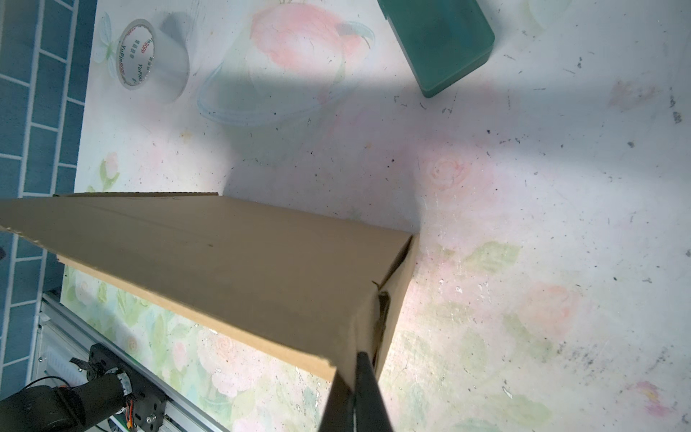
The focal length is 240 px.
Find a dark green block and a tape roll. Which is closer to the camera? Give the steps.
Dark green block: pixel (445, 36), depth ≈ 23.0 cm
Tape roll: pixel (142, 45), depth ≈ 37.6 cm
Comparison: 23.0 < 37.6
Answer: dark green block
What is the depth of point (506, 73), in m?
0.234
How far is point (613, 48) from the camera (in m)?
0.208
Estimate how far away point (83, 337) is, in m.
0.475
